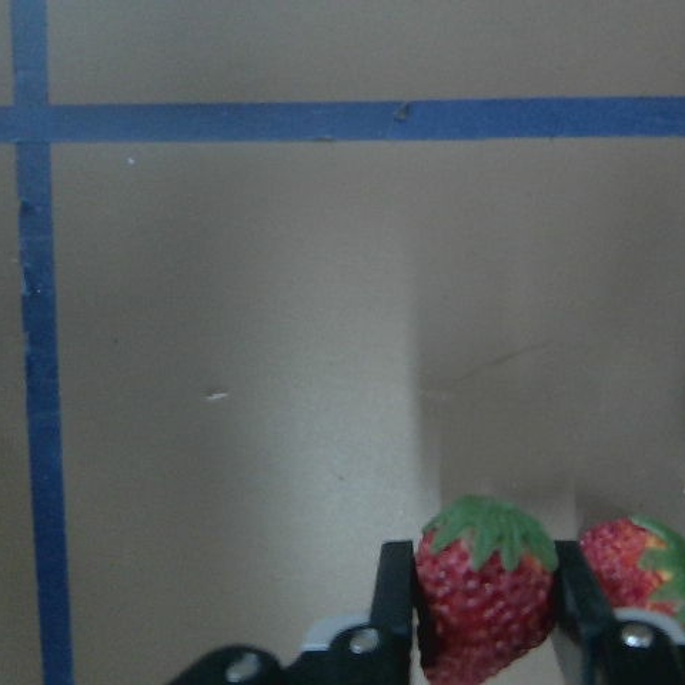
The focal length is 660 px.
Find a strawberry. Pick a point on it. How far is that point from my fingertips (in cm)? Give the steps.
Where the fingertips would meet: at (480, 583), depth ≈ 16.0 cm
Strawberry: at (487, 560), depth ≈ 14.2 cm
Forward = object depth - fingertip depth = 14.2 - 16.0 = -1.8 cm
Right of the fingertips ≈ 0.0 cm
Down from the fingertips ≈ -1.2 cm
Distance = sqrt(forward^2 + right^2 + down^2) = sqrt((-1.8)^2 + 0.0^2 + (-1.2)^2) = 2.2 cm
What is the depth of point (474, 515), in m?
0.15
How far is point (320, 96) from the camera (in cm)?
17.1
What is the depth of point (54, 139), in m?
0.18
